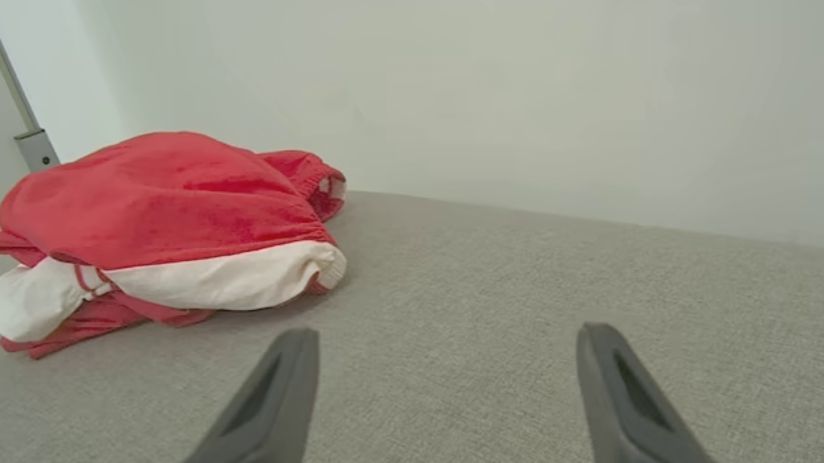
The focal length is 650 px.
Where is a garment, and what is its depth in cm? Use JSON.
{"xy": [161, 231], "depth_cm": 34.7}
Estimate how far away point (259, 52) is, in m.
0.792
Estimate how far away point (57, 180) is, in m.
0.409
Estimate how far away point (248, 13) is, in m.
0.772
